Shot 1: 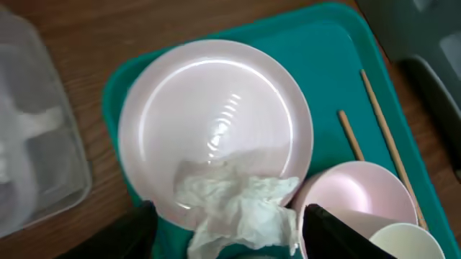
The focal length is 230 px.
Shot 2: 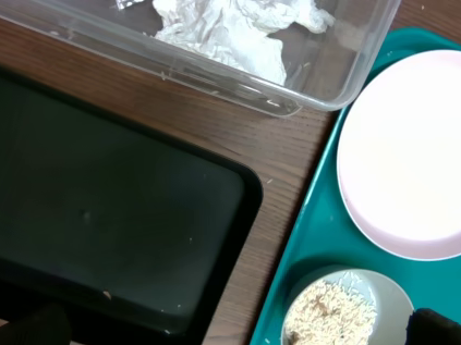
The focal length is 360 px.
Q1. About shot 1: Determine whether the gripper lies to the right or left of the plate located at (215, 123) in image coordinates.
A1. right

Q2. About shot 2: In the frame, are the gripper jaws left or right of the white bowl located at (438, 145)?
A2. left

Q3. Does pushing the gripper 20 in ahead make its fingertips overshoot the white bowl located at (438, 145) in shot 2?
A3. yes

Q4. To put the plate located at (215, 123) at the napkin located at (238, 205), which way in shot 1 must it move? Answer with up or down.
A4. down

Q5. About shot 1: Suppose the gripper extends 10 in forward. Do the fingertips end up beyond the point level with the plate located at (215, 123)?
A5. yes

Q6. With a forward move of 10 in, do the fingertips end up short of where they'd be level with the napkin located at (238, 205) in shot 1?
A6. no

